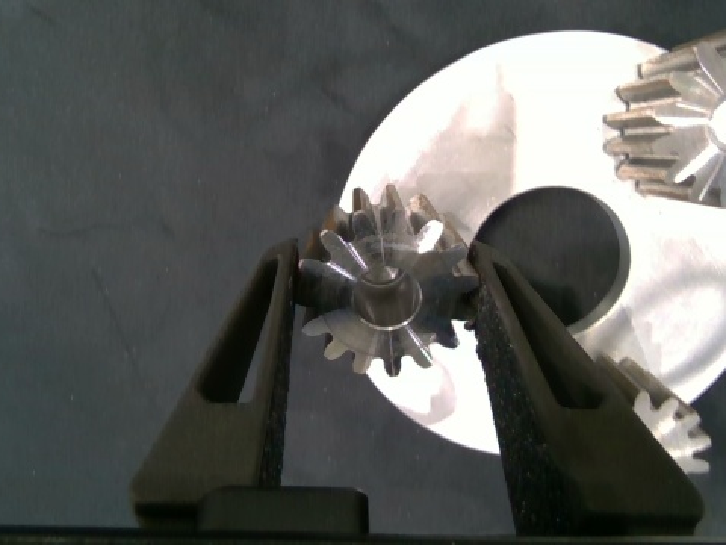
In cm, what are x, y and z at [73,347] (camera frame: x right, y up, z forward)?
(-11.1, -2.9, 18.2)

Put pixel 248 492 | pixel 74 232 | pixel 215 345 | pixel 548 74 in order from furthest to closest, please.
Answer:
pixel 74 232, pixel 548 74, pixel 215 345, pixel 248 492

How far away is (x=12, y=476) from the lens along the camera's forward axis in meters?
0.20

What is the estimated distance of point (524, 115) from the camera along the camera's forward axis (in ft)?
0.50

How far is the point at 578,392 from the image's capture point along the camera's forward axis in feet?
0.28

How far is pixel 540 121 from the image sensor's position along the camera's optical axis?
15.3cm

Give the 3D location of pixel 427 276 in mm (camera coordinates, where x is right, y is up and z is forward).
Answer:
(14, -1, 111)

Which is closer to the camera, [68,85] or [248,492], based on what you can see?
[248,492]

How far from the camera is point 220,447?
6.9 centimetres

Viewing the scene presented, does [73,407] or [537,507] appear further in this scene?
[73,407]

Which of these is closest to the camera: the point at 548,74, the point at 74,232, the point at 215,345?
the point at 215,345

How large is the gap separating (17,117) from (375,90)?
12.2 cm

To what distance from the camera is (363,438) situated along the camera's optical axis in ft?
0.61

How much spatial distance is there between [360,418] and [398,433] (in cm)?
1.5

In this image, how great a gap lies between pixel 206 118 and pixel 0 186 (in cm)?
8.0

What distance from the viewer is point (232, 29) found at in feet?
0.50

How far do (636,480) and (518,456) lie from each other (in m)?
0.02

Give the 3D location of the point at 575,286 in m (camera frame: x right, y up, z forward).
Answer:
(0.073, -0.005, 0.171)

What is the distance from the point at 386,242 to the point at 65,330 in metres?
0.14

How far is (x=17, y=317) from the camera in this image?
0.589 feet

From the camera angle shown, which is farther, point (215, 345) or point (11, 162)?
point (11, 162)

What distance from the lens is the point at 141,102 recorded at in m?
0.16
